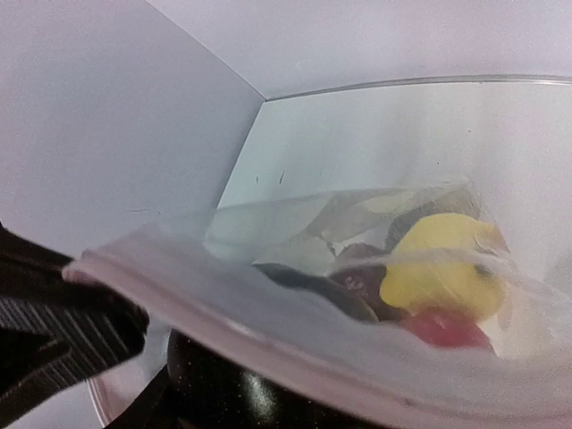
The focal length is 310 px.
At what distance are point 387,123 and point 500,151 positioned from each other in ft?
0.592

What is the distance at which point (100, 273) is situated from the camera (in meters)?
0.051

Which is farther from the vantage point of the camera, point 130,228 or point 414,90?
point 130,228

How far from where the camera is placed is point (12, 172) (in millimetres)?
365

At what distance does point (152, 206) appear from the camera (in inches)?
21.90

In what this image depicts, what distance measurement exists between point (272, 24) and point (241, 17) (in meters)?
0.057

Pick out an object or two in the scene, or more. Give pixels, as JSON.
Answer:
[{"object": "yellow pepper", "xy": [442, 264]}, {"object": "zipper", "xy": [264, 345]}]

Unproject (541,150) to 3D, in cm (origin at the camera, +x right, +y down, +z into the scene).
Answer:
(31.4, -7.8, 27.1)

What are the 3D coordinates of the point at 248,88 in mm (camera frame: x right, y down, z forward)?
(-73, -293, 666)

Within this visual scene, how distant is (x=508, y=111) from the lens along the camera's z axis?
0.313 m

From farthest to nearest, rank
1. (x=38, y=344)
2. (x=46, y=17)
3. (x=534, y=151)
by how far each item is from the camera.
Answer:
1. (x=46, y=17)
2. (x=534, y=151)
3. (x=38, y=344)

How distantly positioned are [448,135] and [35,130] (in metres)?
0.631

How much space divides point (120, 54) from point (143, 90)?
8.5 cm

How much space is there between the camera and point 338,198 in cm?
44.0

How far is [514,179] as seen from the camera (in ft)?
0.942

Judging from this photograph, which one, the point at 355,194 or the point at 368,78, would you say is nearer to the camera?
the point at 355,194

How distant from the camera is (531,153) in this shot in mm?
279

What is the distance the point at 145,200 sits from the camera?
1.789 feet
